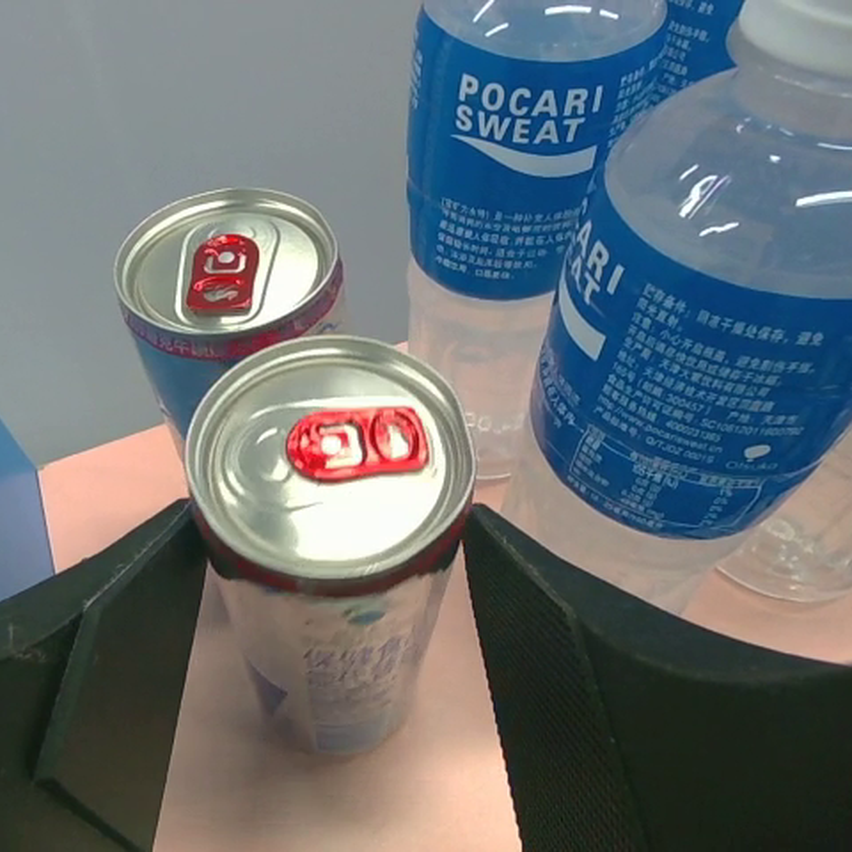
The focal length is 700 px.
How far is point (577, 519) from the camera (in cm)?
16.8
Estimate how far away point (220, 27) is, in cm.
46.6
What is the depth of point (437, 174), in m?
0.182
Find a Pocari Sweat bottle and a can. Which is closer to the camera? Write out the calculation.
Pocari Sweat bottle: pixel (735, 311), depth ≈ 10.7 cm
Can: pixel (231, 274), depth ≈ 15.5 cm
Depths: 10.7 < 15.5
Closer: Pocari Sweat bottle
